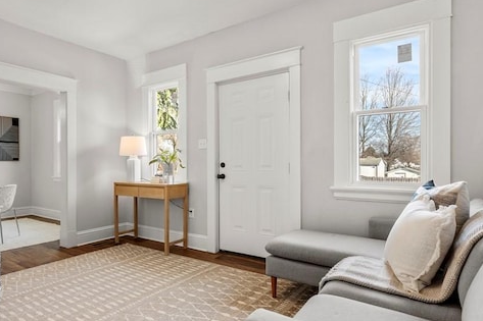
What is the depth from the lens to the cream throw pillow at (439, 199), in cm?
159.7
